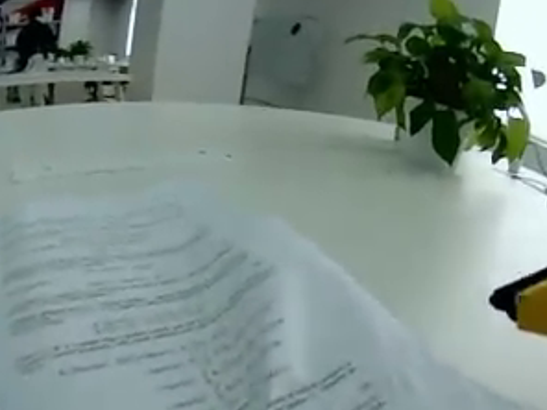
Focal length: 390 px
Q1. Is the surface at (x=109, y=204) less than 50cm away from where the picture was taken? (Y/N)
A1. Y

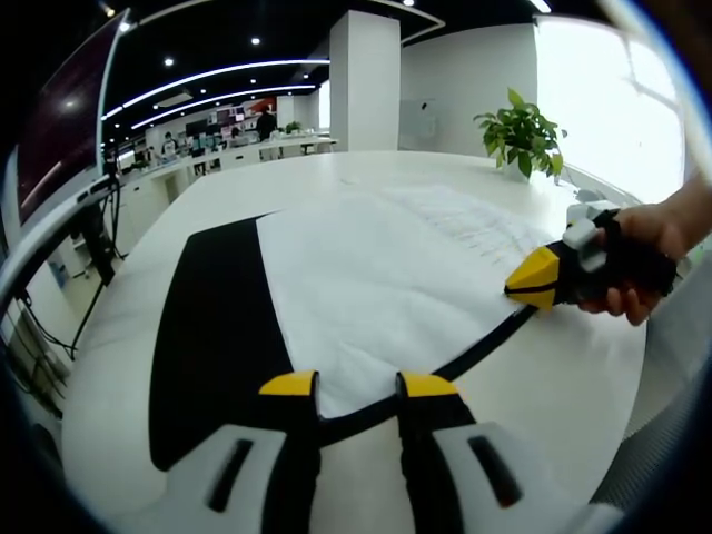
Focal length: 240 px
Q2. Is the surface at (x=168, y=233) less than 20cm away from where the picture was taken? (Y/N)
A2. N

